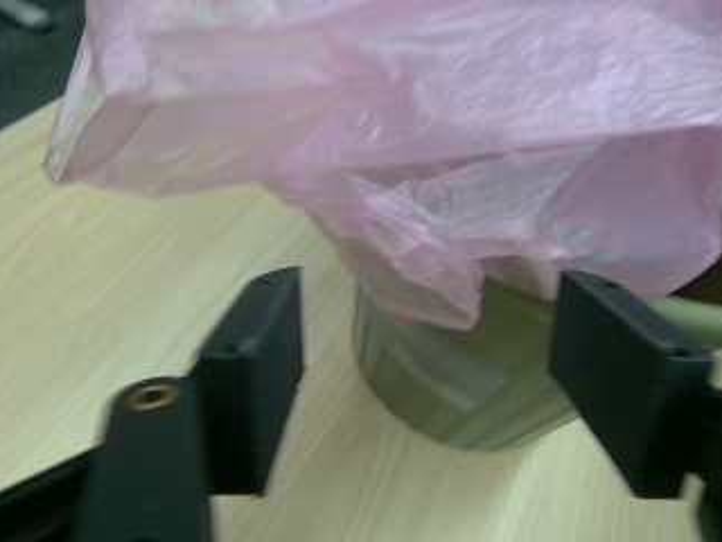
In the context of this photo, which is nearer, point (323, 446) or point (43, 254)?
point (323, 446)

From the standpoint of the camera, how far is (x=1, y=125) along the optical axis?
1.333 m

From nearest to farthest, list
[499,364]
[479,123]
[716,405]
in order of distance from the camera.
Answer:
[716,405] → [479,123] → [499,364]

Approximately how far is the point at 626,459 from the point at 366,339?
0.218 m

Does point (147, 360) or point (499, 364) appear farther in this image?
point (147, 360)

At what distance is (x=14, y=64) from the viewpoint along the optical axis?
1.479 m

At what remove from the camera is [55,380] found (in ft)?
0.947

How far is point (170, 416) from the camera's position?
0.063 m

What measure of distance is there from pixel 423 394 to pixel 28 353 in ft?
0.760

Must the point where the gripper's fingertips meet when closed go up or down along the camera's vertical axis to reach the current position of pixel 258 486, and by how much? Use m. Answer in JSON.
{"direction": "down", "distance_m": 0.026}

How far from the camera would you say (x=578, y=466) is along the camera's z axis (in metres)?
0.300

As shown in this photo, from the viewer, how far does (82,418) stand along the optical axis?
27.8 cm

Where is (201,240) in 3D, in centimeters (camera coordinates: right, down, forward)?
(-11.5, -2.2, 36.2)

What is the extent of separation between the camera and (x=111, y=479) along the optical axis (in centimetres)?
5.3

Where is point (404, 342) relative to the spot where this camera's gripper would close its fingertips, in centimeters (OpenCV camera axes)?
(0.7, 2.8, 13.2)

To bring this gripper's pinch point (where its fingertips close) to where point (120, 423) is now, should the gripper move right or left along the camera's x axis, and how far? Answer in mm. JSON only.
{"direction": "left", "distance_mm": 45}

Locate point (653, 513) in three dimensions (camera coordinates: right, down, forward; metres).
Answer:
(0.179, 0.148, 0.288)

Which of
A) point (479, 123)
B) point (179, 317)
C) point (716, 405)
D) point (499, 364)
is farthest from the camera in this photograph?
point (179, 317)

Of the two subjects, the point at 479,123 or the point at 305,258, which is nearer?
the point at 479,123

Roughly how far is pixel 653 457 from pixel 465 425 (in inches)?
7.95

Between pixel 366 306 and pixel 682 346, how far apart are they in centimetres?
21.3

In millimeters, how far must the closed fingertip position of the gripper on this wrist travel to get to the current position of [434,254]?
29

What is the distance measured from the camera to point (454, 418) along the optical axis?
264 mm

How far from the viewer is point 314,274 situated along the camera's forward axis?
35.9 cm

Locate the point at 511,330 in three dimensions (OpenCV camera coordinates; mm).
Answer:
(58, 23, 187)

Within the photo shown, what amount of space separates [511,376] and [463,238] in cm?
9.5

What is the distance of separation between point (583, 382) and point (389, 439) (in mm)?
224
